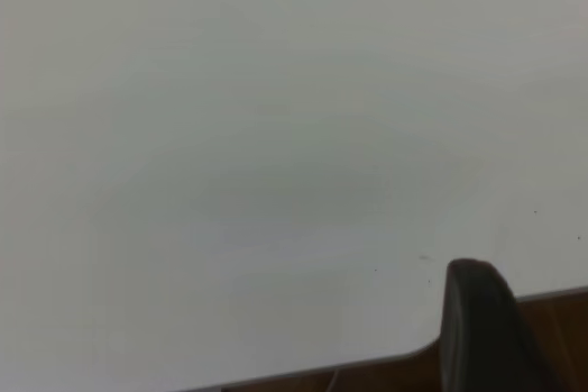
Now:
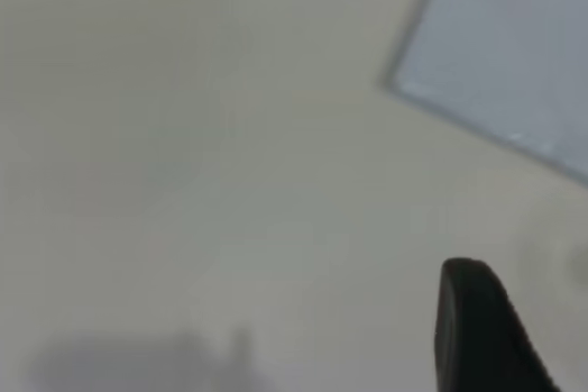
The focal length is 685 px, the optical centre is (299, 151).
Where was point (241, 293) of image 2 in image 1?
[352, 92]
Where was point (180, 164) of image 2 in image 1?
[308, 0]
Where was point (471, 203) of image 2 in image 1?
[564, 33]
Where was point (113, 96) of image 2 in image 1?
out of view
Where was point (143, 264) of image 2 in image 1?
[275, 67]
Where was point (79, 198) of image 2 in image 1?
[231, 21]
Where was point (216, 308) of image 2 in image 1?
[330, 101]
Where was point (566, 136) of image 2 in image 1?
out of view
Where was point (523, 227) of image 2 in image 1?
out of view
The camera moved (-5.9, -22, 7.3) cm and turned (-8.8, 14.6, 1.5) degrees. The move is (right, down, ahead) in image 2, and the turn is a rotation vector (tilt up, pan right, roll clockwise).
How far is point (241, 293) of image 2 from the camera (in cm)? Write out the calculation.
In image 1: (352, 92)
Lens distortion: small
Without the rotation = (352, 92) rotated by (8.8, -14.6, -1.5) degrees = (172, -17)
Disparity in y = -17 − 293 = -310 px
Pixels from centre = -17 − 151 = -168 px
Depth = (focal length × move down − pixels from centre × move ahead) / disparity = (685 × (-22) − (-168) × 7.3) / (-310) = (-15070 − (-1226.4)) / (-310) = -13843.6 / (-310) = 44.7 cm
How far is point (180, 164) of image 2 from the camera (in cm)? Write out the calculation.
In image 1: (308, 0)
Lens distortion: small
Without the rotation = (308, 0) rotated by (8.8, -14.6, -1.5) degrees = (120, -120)
Disparity in y = -120 − 164 = -284 px
Pixels from centre = -120 − 151 = -271 px
Depth = (focal length × move down − pixels from centre × move ahead) / disparity = (685 × (-22) − (-271) × 7.3) / (-284) = (-15070 − (-1978.3)) / (-284) = -13091.7 / (-284) = 46.1 cm
